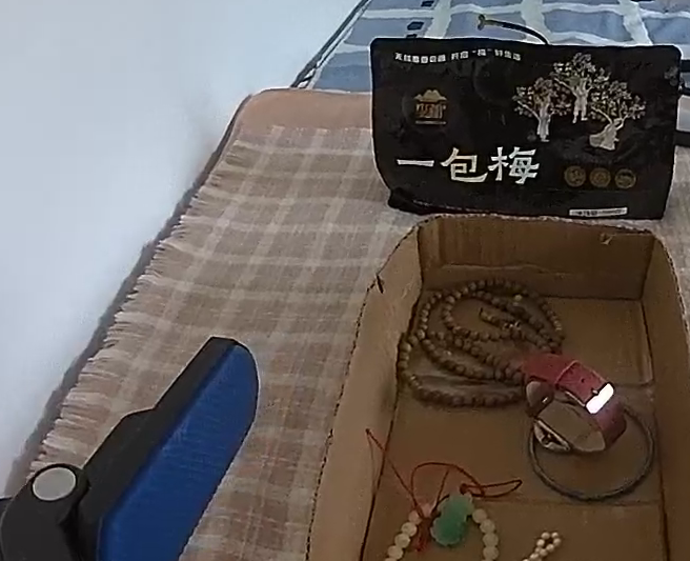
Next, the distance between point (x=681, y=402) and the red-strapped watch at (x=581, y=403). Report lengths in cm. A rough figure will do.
Approximately 6 cm
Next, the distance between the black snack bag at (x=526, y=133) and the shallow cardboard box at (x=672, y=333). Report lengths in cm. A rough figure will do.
Approximately 21 cm
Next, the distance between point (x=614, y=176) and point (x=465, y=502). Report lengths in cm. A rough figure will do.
Approximately 28 cm
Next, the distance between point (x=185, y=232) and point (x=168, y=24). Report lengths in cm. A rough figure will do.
Approximately 19 cm
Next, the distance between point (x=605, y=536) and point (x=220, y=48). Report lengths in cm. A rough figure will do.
Approximately 57 cm
